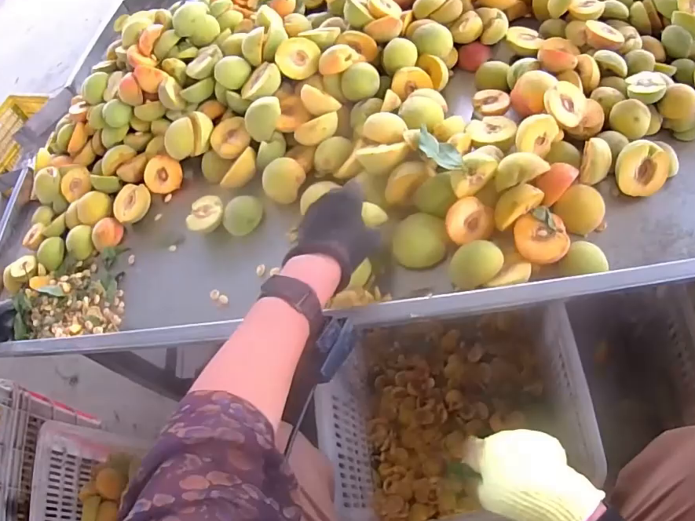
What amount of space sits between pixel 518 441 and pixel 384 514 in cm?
38.6

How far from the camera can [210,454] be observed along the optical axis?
1.007 feet

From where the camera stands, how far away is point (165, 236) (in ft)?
2.341

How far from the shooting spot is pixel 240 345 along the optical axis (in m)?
0.393

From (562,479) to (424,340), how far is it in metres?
0.555

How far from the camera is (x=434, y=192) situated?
540mm

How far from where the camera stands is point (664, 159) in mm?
501

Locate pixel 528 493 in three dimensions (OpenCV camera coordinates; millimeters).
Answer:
(146, 194, 348)

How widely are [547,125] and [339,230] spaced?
11.18 inches

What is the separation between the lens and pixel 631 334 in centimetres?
81.0

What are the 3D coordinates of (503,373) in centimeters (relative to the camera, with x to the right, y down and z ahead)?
(26.8, 19.7, 79.5)

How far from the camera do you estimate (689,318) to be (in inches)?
21.68

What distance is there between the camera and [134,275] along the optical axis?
69.1 cm

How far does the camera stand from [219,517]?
267 millimetres

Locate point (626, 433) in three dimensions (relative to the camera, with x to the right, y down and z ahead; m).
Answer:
(0.488, 0.309, 0.718)
